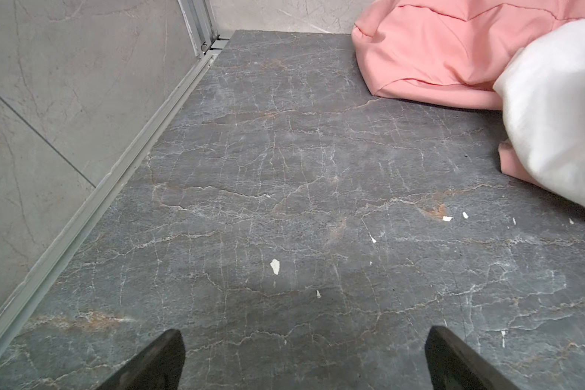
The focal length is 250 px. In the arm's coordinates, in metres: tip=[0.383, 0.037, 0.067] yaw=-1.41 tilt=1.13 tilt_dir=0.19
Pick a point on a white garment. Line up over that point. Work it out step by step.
White garment: pixel (579, 86)
Spot straight below the gripper: (308, 371)
Error right in the picture ≈ 0.193 m
Error up in the picture ≈ 0.149 m
Picture right, in the arm's axes = (cos(yaw), sin(yaw)) = (cos(-1.41), sin(-1.41)) = (0.160, -0.987)
Picture up, in the arm's axes = (-sin(yaw), cos(yaw)) = (0.987, 0.160)
Move = error right × picture right + error up × picture up = 0.193 × (0.160, -0.987) + 0.149 × (0.987, 0.160) = (0.178, -0.167) m
Target = tip + move = (0.383, 0.037) + (0.178, -0.167) = (0.561, -0.130) m
Length of the move = √(0.178² + (-0.167)²) = 0.244 m
Lined up already (within 0.02 m)? 0.244 ≥ 0.02, so no
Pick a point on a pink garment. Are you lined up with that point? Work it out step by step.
Pink garment: pixel (436, 44)
Spot straight below the gripper: (308, 371)
Error right in the picture ≈ 0.134 m
Error up in the picture ≈ 0.255 m
Picture right, in the arm's axes = (cos(yaw), sin(yaw)) = (cos(-1.41), sin(-1.41)) = (0.160, -0.987)
Picture up, in the arm's axes = (-sin(yaw), cos(yaw)) = (0.987, 0.160)
Move = error right × picture right + error up × picture up = 0.134 × (0.160, -0.987) + 0.255 × (0.987, 0.160) = (0.273, -0.091) m
Target = tip + move = (0.383, 0.037) + (0.273, -0.091) = (0.656, -0.054) m
Length of the move = √(0.273² + (-0.091)²) = 0.288 m
Lined up (within 0.02 m)? 0.288 ≥ 0.02, so no
